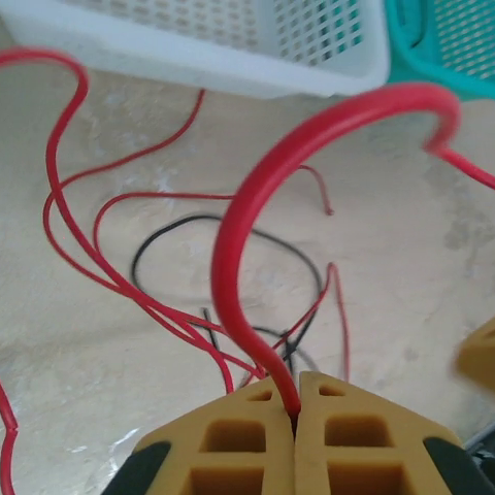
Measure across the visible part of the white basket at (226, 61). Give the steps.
Real span ≈ 22.0 cm
Edge pixels: (57, 48), (388, 48)
Span in pixels = 388 - 57 = 331 px
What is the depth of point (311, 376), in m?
0.087
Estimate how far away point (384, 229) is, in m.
0.435
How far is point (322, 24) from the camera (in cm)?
32.3
